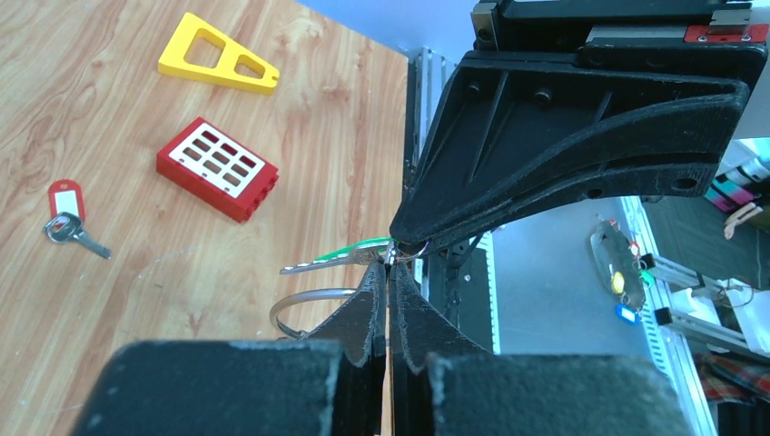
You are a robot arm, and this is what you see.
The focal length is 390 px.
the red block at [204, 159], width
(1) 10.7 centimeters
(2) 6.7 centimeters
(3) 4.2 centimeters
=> 2
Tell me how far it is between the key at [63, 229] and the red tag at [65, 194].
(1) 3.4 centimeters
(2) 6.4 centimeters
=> 1
